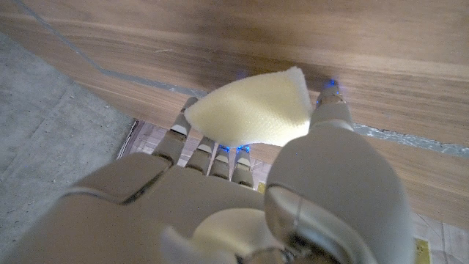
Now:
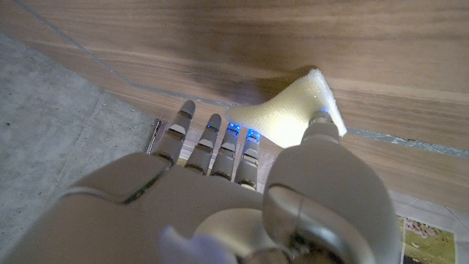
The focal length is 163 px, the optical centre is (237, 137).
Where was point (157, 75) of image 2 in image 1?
[126, 55]
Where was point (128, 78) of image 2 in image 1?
[97, 62]
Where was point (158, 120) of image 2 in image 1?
[135, 120]
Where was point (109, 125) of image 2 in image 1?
[77, 119]
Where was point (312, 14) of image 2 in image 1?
out of view
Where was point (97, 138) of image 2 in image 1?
[59, 133]
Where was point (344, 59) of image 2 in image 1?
[317, 21]
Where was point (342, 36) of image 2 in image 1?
out of view
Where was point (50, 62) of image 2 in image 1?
[7, 41]
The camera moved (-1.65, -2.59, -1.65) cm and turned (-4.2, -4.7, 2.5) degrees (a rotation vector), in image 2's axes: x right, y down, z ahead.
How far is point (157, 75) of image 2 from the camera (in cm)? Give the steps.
Same point in image 1: (126, 55)
Lens distortion: small, but non-square pixels can throw off triangulation
Estimated depth ≈ 23.0 cm
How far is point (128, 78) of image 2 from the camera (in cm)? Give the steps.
Same point in image 1: (97, 62)
Lens distortion: small, but non-square pixels can throw off triangulation
Estimated depth ≈ 29.1 cm
